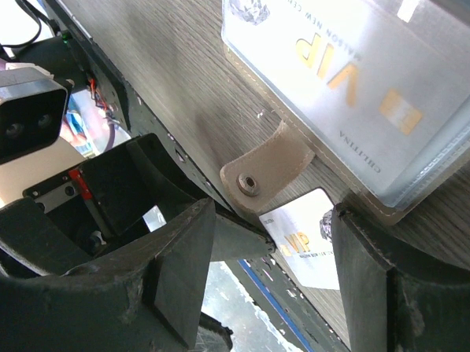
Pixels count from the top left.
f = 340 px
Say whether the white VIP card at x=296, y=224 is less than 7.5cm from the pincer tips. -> yes
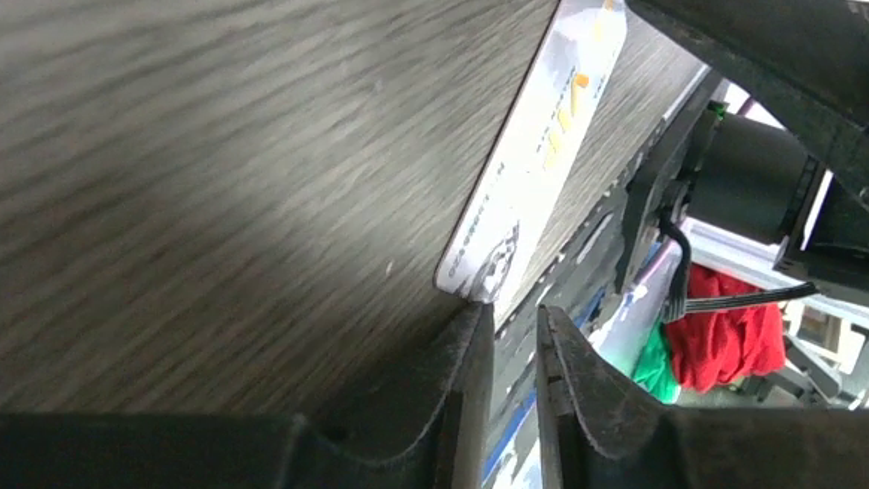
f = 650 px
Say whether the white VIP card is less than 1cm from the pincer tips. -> no
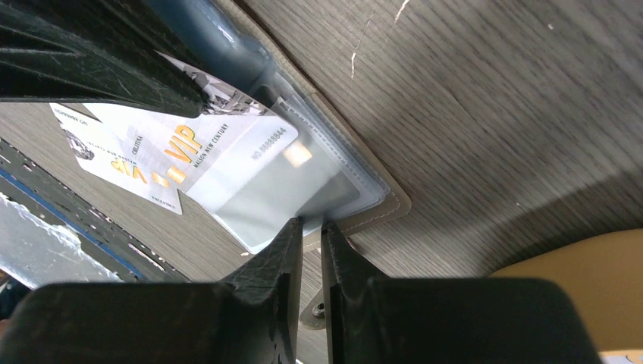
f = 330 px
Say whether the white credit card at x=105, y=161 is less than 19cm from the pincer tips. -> yes
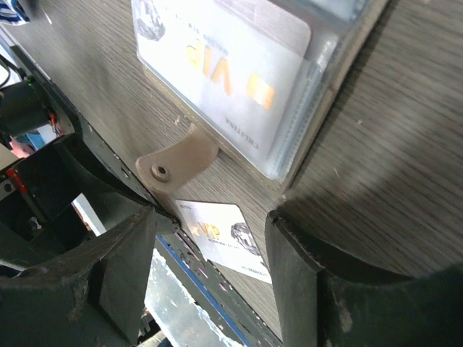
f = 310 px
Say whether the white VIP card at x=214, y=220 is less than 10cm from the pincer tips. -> yes
